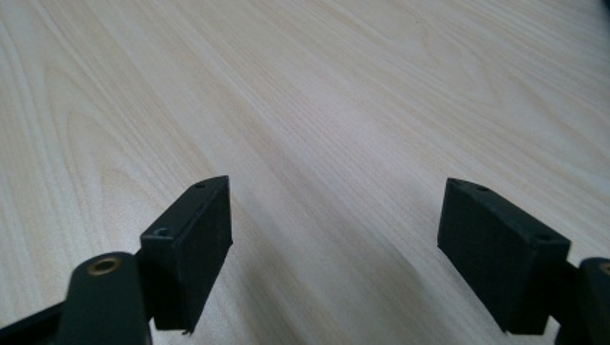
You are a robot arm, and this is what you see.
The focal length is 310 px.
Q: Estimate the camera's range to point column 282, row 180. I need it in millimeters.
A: That's 132 millimeters.
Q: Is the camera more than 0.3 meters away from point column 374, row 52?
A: No
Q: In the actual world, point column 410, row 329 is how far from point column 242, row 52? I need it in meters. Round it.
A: About 0.15 meters apart.
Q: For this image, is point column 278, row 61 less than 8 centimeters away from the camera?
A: No
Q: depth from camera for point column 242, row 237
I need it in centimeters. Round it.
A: The camera is 12 centimeters from point column 242, row 237.
